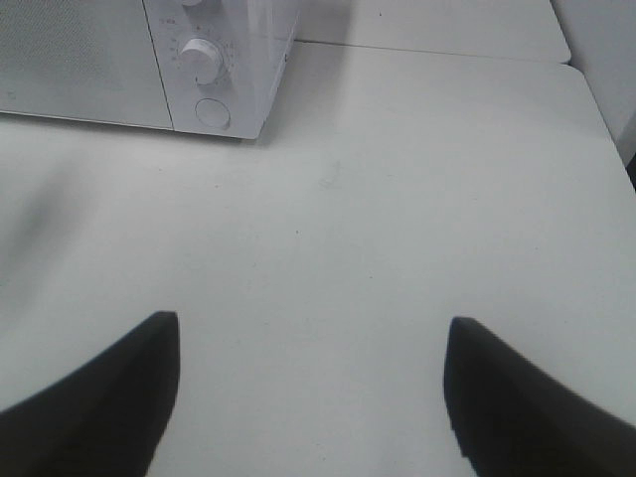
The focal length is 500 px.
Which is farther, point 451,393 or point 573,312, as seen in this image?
point 573,312

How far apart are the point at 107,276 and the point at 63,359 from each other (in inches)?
2.93

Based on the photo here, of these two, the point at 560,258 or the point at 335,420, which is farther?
the point at 560,258

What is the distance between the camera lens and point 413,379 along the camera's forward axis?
0.358 metres

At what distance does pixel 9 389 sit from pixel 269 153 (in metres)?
0.306

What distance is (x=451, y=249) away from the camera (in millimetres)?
442

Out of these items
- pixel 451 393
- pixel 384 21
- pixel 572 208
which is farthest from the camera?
pixel 384 21

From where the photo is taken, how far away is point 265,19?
0.486 meters

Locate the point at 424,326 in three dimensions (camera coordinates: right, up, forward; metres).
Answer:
(0.083, -0.083, 0.388)

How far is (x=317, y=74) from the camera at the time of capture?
63.0cm

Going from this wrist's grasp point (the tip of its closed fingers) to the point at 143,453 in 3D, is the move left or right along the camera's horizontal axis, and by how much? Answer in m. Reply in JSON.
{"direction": "left", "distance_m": 0.034}

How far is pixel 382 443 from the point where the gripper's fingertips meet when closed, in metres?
0.241

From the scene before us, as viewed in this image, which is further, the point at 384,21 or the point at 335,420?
the point at 384,21

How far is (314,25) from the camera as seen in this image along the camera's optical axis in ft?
2.333

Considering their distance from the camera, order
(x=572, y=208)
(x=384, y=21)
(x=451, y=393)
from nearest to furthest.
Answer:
(x=451, y=393) → (x=572, y=208) → (x=384, y=21)

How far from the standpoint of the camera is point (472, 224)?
1.522 ft

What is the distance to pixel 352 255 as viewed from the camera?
17.10 inches

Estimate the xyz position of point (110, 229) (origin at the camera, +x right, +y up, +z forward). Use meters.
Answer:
(-0.187, -0.008, 0.449)

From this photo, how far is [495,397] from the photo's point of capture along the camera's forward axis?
0.316 ft

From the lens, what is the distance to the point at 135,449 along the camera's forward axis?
0.092 metres

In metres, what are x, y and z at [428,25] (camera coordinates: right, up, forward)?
(0.158, 0.279, 0.718)

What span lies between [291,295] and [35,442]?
0.343 metres

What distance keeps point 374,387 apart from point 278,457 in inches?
3.16

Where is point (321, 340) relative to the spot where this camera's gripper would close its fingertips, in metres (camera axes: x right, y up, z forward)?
(0.002, -0.060, 0.258)

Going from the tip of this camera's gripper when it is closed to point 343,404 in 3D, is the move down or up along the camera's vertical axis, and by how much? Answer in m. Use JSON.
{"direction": "down", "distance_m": 0.097}

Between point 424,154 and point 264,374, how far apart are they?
292mm

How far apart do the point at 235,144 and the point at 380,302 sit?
24.4 centimetres
